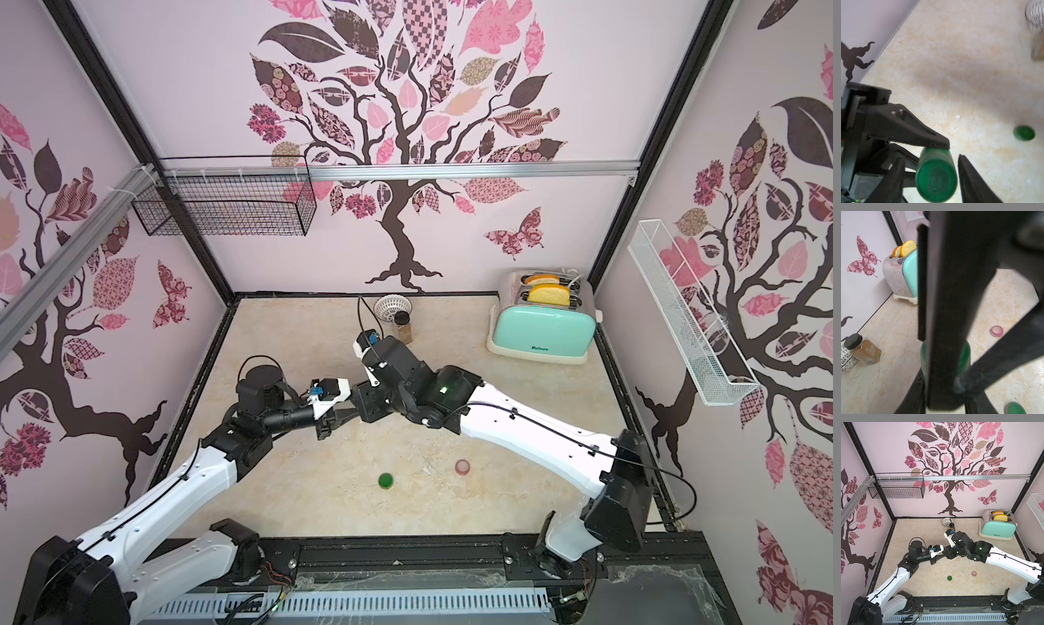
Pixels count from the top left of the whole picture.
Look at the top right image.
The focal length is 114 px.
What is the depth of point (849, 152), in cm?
9.0
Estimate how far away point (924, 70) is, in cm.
42.9
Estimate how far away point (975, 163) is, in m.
0.291
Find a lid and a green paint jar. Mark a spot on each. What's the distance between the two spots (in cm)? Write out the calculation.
Lid: at (935, 181), depth ≈ 8.5 cm
Green paint jar: at (934, 153), depth ≈ 9.3 cm
Gap in the image plane ≈ 1.6 cm
Depth gap = 9.3 - 8.5 = 0.8 cm
Straight-line distance = sqrt(gap in the image plane^2 + depth gap^2) = sqrt(1.6^2 + 0.8^2) = 1.8 cm
